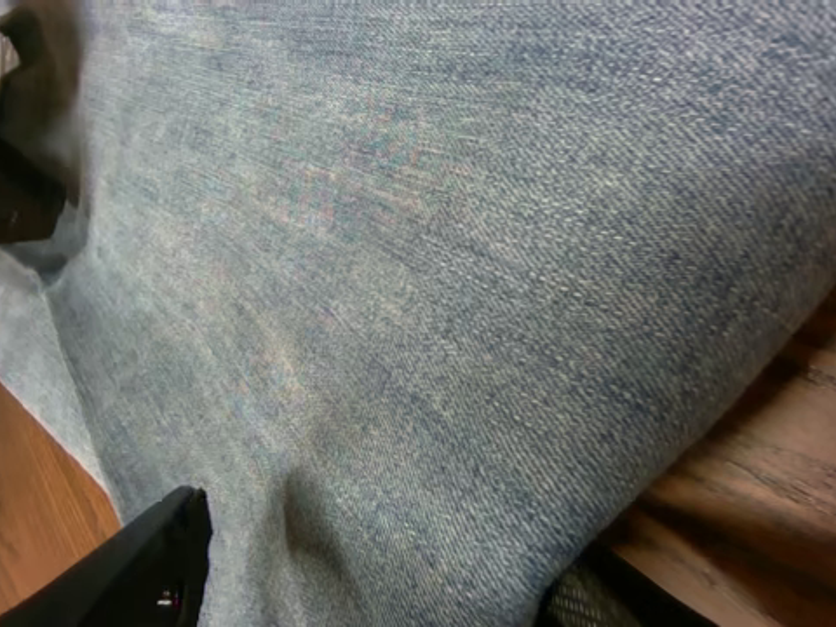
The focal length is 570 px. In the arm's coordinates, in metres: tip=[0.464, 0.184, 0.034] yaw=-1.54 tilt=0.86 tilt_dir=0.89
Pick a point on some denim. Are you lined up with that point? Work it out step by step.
Denim: pixel (458, 232)
Where the gripper would land if lowered vertically: (454, 487)
Gap right in the picture ~ 0.002 m
Gap up in the picture ~ 0.055 m
Picture right, in the arm's axes = (cos(yaw), sin(yaw)) = (cos(-1.54), sin(-1.54)) = (0.031, -1.000)
Picture up, in the arm's axes = (-sin(yaw), cos(yaw)) = (1.000, 0.031)
Move = gap right * picture right + gap up * picture up = 0.002 * (0.031, -1.000) + 0.055 * (1.000, 0.031) = (0.055, 0.000) m
New position = tip + move = (0.464, 0.184) + (0.055, 0.000) = (0.519, 0.184) m
Distance to move = sqrt(0.055**2 + 0.000**2) = 0.055 m
Lined up (within 0.02 m)? 0.055 >= 0.02, so no
